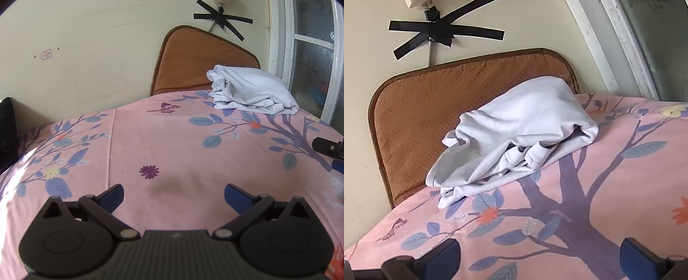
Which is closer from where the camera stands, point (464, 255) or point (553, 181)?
point (464, 255)

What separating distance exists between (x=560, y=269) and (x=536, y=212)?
82 millimetres

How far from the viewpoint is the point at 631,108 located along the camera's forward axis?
14.19 inches

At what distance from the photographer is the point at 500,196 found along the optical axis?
306 mm

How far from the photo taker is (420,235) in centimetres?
32.2

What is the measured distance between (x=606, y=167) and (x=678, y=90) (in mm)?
326

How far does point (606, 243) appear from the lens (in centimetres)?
16.6

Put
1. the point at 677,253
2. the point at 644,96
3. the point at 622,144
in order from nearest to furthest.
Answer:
the point at 677,253, the point at 622,144, the point at 644,96

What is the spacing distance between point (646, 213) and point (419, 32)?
0.46 metres

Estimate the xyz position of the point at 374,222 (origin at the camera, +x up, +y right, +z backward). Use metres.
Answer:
(-0.148, -0.270, -0.493)

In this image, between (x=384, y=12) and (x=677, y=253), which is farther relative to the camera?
(x=384, y=12)

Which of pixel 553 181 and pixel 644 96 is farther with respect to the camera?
pixel 644 96

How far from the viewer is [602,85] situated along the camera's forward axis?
0.59 m

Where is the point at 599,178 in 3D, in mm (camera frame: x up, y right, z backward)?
(-32, 71, -242)

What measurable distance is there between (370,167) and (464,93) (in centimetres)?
21.3

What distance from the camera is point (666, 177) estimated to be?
193 millimetres

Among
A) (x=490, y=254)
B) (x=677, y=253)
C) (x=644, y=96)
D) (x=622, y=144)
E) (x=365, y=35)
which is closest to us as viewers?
(x=677, y=253)

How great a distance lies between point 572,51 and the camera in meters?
0.56

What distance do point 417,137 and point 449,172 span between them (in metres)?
0.18

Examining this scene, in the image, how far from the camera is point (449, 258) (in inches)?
4.23

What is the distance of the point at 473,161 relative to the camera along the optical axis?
346 mm

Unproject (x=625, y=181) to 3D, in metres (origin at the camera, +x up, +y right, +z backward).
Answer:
(-0.031, 0.086, -0.217)

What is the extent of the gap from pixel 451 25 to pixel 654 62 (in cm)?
37.6
